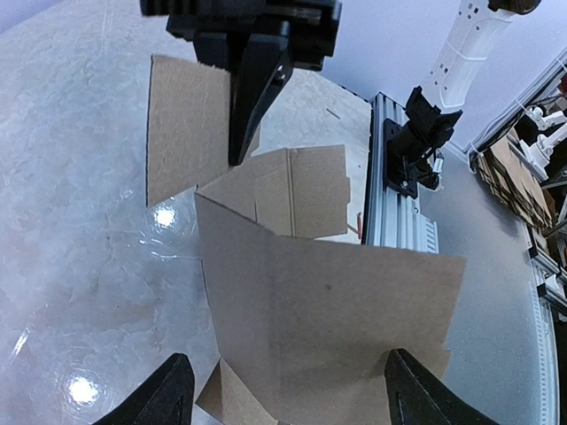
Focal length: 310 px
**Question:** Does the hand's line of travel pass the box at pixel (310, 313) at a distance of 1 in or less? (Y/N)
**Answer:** Y

